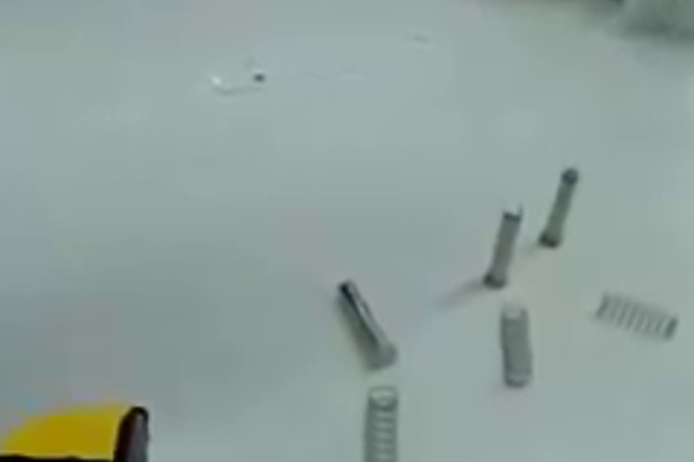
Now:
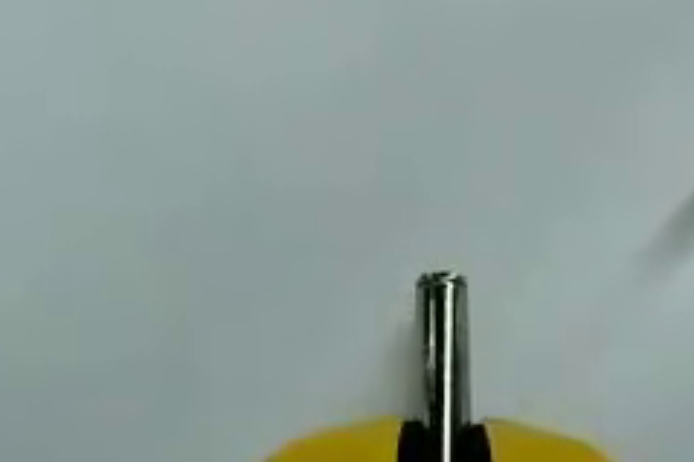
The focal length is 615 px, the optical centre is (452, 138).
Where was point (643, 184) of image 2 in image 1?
[445, 274]
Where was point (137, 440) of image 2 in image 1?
[193, 321]
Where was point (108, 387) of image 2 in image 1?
[185, 302]
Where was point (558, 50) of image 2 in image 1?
[424, 218]
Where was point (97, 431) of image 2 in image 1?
[175, 315]
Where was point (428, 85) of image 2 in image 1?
[356, 222]
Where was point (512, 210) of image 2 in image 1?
[379, 273]
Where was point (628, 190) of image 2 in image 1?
[436, 275]
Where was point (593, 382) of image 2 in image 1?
[395, 337]
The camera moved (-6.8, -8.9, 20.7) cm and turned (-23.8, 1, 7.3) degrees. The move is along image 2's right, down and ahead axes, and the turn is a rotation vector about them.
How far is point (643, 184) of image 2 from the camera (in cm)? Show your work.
In image 1: (445, 274)
Lens distortion: too large to triangulate
Estimated depth ≈ 17.9 cm
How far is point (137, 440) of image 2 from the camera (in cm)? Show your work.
In image 1: (193, 321)
Lens distortion: too large to triangulate
Estimated depth ≈ 12.4 cm
